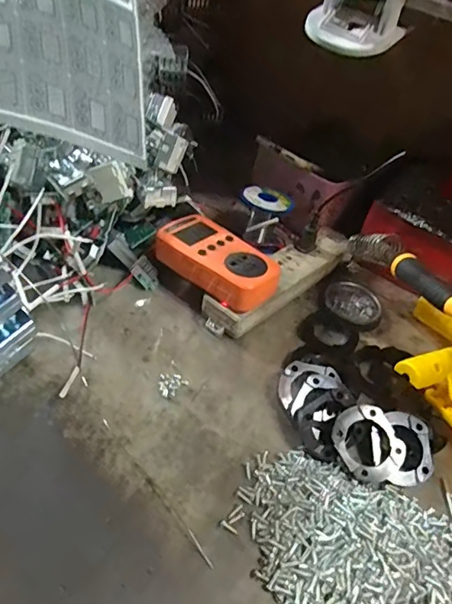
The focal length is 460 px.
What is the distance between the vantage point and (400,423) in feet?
1.29

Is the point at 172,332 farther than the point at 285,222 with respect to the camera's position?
No

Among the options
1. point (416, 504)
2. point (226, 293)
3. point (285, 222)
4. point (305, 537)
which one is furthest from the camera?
point (285, 222)

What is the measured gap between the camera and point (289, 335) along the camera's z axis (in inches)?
19.22

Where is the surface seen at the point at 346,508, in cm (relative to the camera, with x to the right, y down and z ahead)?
(8.7, 14.9, 33.6)

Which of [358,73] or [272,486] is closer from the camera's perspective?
[272,486]

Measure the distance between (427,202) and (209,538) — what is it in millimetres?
498

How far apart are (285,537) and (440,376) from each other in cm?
21.7

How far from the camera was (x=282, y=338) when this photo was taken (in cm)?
48.3

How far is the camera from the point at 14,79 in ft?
0.98

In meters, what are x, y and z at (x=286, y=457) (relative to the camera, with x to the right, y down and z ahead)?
(0.049, 0.126, 0.375)

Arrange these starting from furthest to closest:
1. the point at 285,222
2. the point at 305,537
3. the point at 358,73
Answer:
the point at 358,73 → the point at 285,222 → the point at 305,537

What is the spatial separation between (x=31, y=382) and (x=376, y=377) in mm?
323

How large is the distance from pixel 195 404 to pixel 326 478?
12.2cm

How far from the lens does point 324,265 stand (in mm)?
541

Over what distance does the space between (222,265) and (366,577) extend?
274mm

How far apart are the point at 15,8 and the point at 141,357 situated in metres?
0.28

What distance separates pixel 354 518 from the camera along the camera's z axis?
33.0 centimetres

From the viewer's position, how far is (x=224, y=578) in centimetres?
31.2

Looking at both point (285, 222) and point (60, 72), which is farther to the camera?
point (285, 222)

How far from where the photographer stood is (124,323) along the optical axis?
17.82 inches

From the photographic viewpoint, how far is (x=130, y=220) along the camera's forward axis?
0.53m

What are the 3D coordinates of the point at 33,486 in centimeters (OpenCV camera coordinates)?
(-14.2, 13.5, 34.1)
